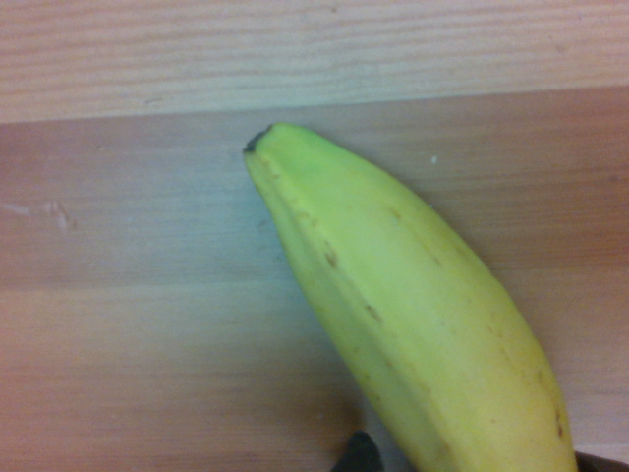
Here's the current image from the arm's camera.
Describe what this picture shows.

A yellow-green banana with a few brown marks lies on a wooden surface, with dark shapes partly visible at the bottom edge.

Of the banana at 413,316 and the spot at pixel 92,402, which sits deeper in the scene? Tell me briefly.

Looks like the spot at pixel 92,402.

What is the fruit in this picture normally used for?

It is normally peeled and eaten as food.

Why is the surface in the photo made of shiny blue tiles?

The surface isn't blue tile; it looks like wood with bands of lighter and darker grain.

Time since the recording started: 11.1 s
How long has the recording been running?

11.1 seconds

